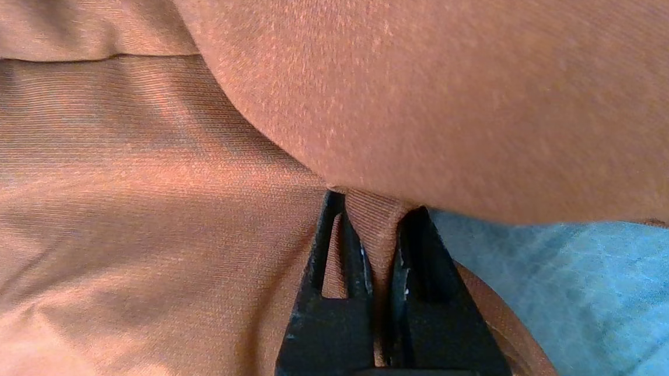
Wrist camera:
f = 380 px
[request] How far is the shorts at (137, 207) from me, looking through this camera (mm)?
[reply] 134 mm
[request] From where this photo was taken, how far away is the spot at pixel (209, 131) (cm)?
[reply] 12.3 cm
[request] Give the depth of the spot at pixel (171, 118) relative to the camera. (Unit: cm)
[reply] 12.3 cm
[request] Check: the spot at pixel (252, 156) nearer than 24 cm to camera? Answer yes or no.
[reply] yes
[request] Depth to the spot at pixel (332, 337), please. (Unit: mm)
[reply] 74 mm
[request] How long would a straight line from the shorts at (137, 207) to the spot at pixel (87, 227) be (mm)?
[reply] 24 mm
